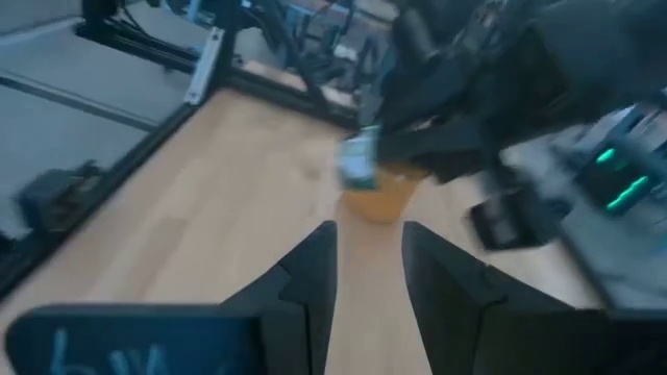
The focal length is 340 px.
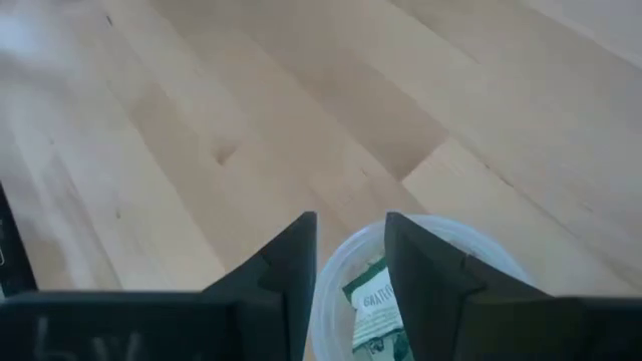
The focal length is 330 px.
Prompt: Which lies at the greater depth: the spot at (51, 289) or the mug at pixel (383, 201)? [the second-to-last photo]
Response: mug at pixel (383, 201)

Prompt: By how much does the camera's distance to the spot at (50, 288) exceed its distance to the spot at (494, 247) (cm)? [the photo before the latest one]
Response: 6.6

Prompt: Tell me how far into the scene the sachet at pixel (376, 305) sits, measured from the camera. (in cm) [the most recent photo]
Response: 16.4

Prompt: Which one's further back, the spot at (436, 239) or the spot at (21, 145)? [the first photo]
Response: spot at (21, 145)

